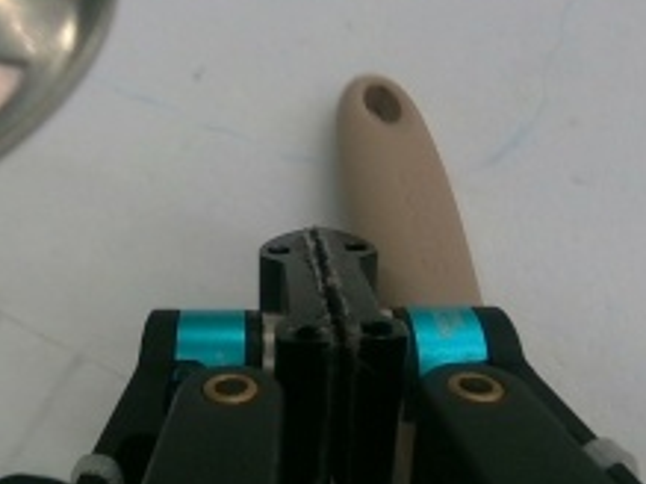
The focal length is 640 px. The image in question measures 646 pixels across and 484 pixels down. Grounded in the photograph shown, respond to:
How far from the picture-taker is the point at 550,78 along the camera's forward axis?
0.160m

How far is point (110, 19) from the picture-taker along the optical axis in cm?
15.7

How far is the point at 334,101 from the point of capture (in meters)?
0.151

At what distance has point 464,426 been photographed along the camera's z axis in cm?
6.1

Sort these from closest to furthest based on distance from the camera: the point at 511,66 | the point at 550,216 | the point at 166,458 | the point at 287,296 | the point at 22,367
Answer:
the point at 166,458 < the point at 287,296 < the point at 22,367 < the point at 550,216 < the point at 511,66

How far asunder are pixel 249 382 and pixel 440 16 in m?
0.130

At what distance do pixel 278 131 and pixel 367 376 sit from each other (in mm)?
85

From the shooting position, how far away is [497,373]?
0.069m

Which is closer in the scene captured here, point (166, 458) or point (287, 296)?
point (166, 458)

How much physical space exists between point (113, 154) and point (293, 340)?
0.276 feet

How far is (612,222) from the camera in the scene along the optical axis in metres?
0.140

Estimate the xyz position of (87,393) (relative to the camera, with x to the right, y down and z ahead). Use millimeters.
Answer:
(-43, 28, 111)

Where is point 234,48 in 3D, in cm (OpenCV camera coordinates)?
(-2.2, -4.7, 15.6)

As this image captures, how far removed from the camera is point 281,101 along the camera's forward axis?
149mm

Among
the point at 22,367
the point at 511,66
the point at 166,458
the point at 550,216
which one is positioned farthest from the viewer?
the point at 511,66

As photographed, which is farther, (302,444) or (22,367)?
(22,367)

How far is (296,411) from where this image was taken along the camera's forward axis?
7.3cm

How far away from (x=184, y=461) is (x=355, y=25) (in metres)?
0.133

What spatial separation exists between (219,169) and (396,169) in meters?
0.047

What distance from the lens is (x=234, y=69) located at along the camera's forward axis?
0.153 meters

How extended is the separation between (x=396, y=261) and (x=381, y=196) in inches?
0.47

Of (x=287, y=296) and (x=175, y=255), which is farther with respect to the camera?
(x=175, y=255)

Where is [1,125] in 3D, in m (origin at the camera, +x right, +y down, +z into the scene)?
(-0.071, -0.026, 0.135)
